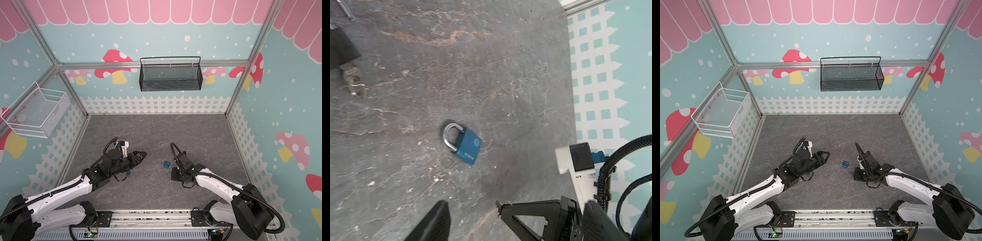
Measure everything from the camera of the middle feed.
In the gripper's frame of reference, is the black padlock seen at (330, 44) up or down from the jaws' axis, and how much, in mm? Go 44 millimeters up.
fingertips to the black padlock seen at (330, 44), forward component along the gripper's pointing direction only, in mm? About 118 millimeters.
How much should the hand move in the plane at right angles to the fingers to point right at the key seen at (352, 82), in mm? Go 150 millimeters to the left and 10 millimeters up.
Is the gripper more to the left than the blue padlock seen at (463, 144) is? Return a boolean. False
